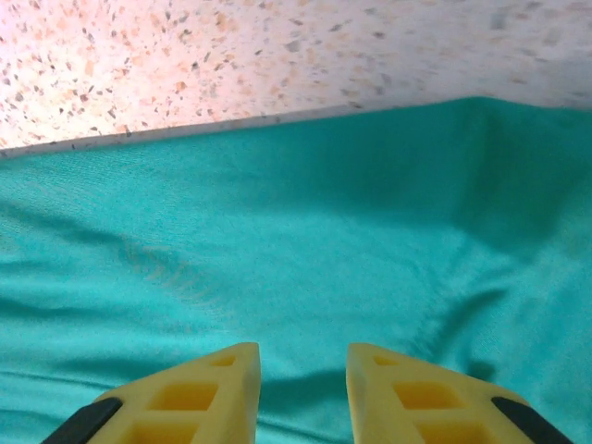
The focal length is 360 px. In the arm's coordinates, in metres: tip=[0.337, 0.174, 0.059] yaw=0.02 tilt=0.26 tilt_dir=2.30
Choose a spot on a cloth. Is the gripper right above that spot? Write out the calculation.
Cloth: at (422, 231)
Where the gripper would land: (323, 284)
Gap right in the picture ≈ 0.034 m
Gap up in the picture ≈ 0.022 m
Picture right, in the arm's axes = (cos(yaw), sin(yaw)) = (cos(0.02), sin(0.02)) = (1.000, 0.020)
Picture up, in the arm's axes = (-sin(yaw), cos(yaw)) = (-0.020, 1.000)
Move = gap right * picture right + gap up * picture up = 0.034 * (1.000, 0.020) + 0.022 * (-0.020, 1.000) = (0.034, 0.023) m
Target = tip + move = (0.337, 0.174) + (0.034, 0.023) = (0.371, 0.197) m
Distance to move = sqrt(0.034^2 + 0.023^2) = 0.041 m
Lined up (within 0.02 m)? 0.041 >= 0.02, so no
